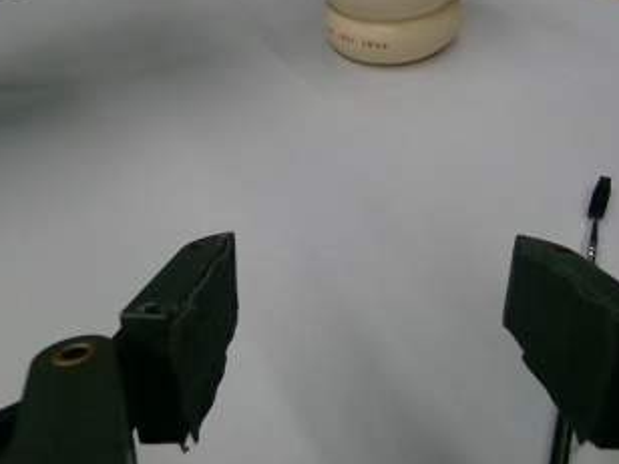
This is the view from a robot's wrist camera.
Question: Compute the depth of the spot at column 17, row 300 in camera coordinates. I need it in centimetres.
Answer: 23

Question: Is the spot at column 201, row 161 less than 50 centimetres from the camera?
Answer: Yep.

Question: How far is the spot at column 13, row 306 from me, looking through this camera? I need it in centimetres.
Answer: 23

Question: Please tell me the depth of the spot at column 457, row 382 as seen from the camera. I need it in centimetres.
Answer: 17

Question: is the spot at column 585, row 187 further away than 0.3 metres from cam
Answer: Nope.

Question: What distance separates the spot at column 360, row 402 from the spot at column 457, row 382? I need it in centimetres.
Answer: 4

